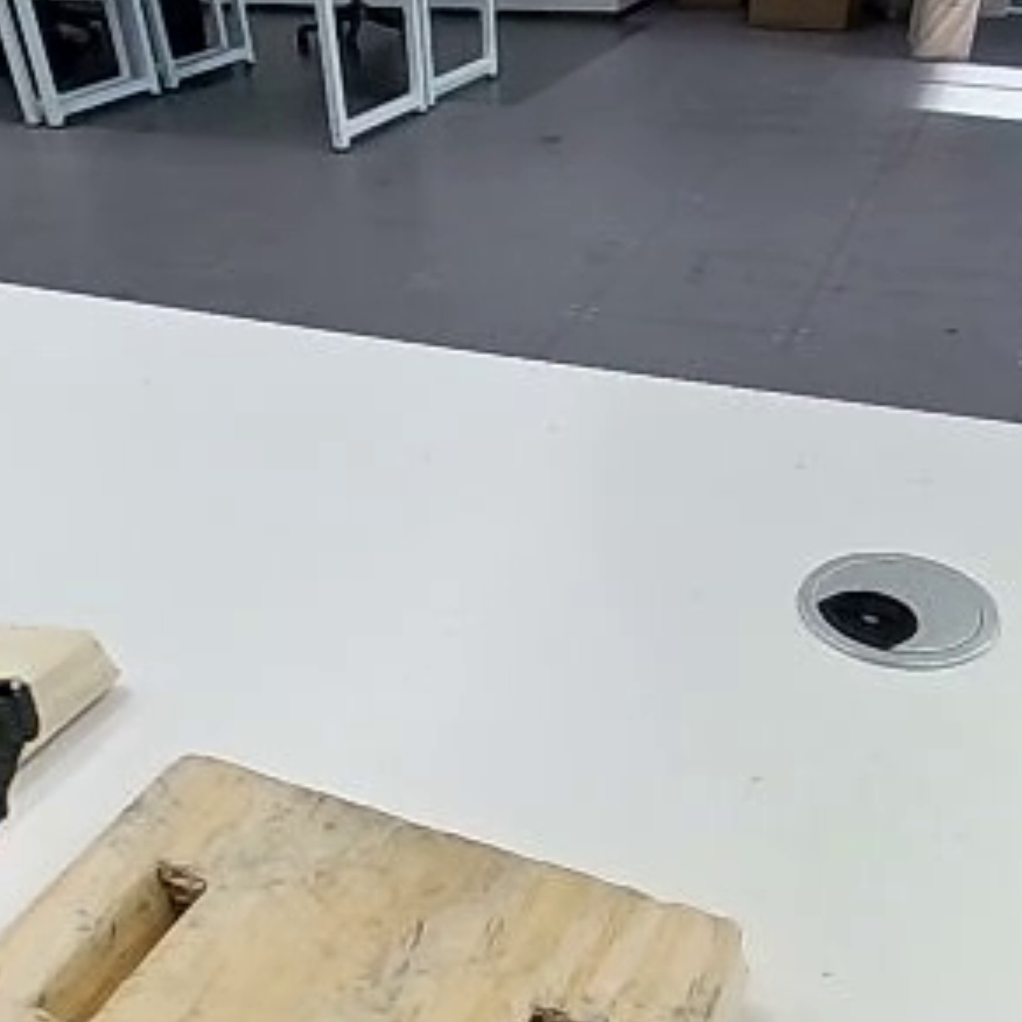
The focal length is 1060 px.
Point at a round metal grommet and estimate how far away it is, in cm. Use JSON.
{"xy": [887, 607], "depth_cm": 32.6}
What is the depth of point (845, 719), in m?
0.29
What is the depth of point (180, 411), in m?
0.45
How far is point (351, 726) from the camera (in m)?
0.29
